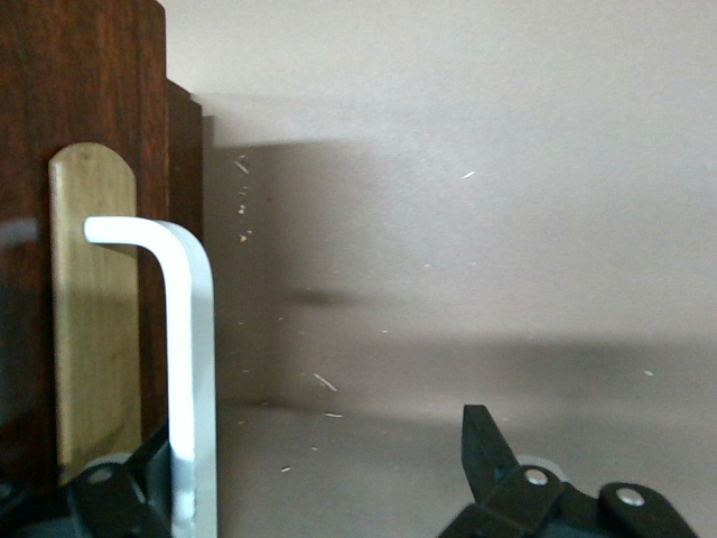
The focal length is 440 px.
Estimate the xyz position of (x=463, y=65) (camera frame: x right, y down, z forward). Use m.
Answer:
(0.056, -0.115, 0.239)

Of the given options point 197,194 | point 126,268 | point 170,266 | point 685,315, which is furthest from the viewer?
point 197,194

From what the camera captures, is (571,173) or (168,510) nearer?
(168,510)

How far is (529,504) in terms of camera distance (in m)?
0.092

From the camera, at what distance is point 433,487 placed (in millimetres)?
257

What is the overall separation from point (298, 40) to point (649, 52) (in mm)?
190

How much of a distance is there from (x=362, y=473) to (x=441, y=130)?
0.209 m

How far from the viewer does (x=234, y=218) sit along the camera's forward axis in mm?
273

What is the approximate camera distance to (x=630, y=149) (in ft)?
0.732

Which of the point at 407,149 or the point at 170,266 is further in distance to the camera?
the point at 407,149

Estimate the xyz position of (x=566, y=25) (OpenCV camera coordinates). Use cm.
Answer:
(10.7, -13.1, 22.6)

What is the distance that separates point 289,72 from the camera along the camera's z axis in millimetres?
260

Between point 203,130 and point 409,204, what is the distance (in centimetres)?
14.0

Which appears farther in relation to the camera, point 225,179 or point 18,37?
point 225,179

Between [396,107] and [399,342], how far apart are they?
0.136m

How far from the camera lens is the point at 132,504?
0.295 ft

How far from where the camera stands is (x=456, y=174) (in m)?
0.243

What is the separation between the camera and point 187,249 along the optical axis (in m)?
0.120

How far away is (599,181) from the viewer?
0.227m

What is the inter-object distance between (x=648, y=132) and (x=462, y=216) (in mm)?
102

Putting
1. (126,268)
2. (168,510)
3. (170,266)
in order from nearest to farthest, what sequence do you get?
1. (168,510)
2. (170,266)
3. (126,268)

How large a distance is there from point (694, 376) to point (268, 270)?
24.2 centimetres

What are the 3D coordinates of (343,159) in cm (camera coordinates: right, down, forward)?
(-1.1, -6.7, 25.6)
